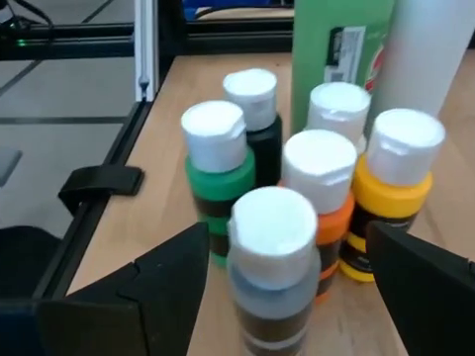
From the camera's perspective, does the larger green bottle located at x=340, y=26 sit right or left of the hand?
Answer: Right
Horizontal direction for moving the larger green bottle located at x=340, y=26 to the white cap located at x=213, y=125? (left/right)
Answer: Left
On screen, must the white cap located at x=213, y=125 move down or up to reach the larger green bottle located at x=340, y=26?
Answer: Up
